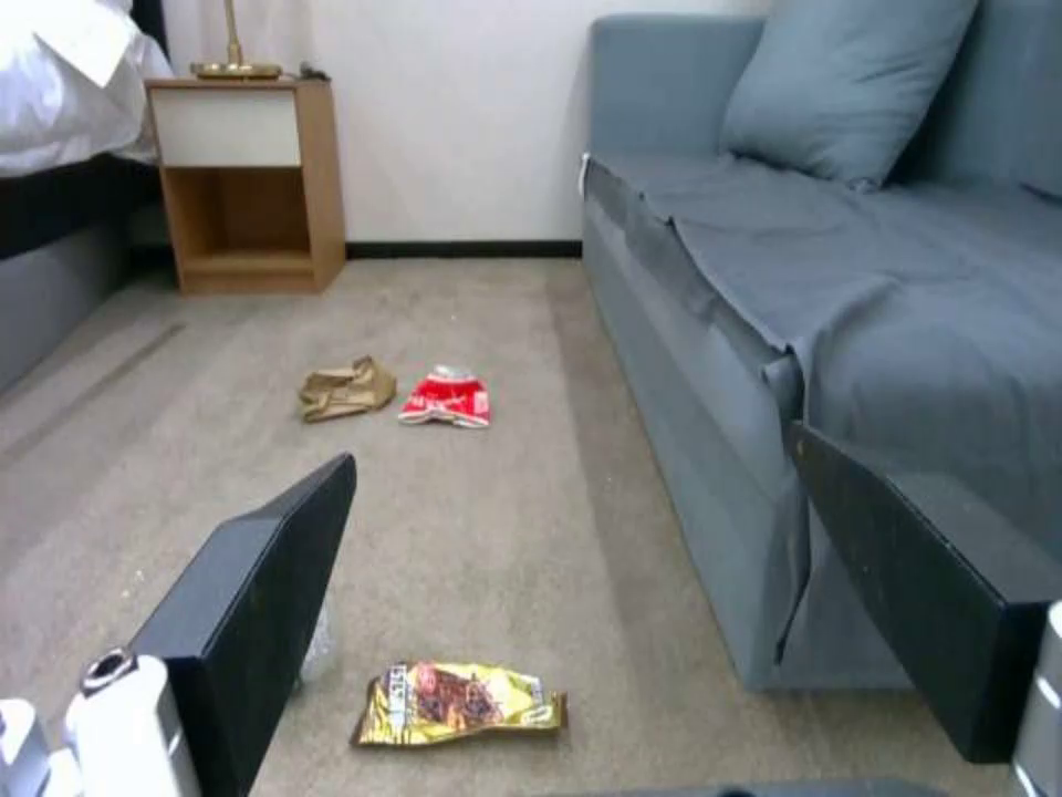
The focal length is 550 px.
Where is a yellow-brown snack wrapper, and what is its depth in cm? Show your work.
Position in the image: (458, 702)
Edge pixels: (366, 704), (564, 704)
Apparent span = 564 − 366 = 198 px
Actual span ≈ 19.6 cm
Distance = focal length × actual span ÷ apparent span = 550 × 19.6 ÷ 198 = 54.4 cm
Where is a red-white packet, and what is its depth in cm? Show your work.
Position in the image: (446, 400)
Edge pixels: (411, 394), (489, 399)
Apparent span = √((489 − 411)² + (399 − 394)²) = 78 px
Actual span ≈ 15.0 cm
Distance = focal length × actual span ÷ apparent span = 550 × 15.0 ÷ 78 = 105.8 cm
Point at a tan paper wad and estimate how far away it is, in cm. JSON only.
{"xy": [344, 390], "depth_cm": 102.3}
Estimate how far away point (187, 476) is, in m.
0.866
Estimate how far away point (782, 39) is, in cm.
133.6
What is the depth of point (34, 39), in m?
1.113
